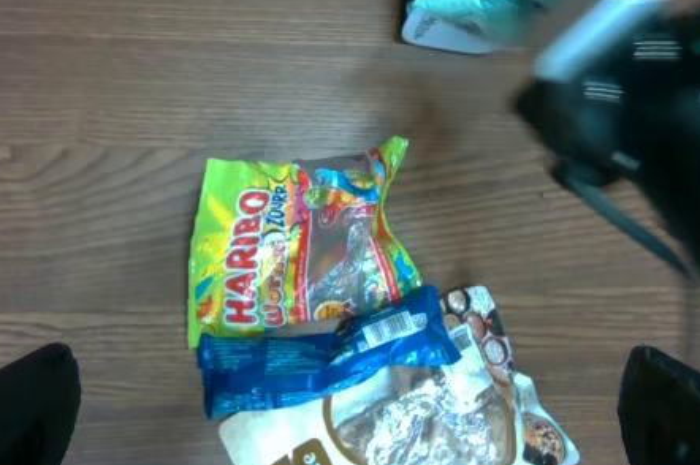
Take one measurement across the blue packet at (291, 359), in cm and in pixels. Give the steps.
Actual size ≈ 17.6 cm
Endpoints: (203, 379), (443, 327)
Size in the image = sqrt((443 - 203)^2 + (379 - 327)^2) = 246 px
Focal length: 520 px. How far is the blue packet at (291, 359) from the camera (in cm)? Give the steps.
Depth = focal length * actual size / size in the image = 520 * 17.6 / 246 = 37.2 cm
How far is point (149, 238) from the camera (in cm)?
38.9
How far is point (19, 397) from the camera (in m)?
0.076
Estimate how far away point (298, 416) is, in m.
0.373
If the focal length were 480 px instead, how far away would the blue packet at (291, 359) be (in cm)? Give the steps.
Depth = focal length * actual size / size in the image = 480 * 17.6 / 246 = 34.3 cm
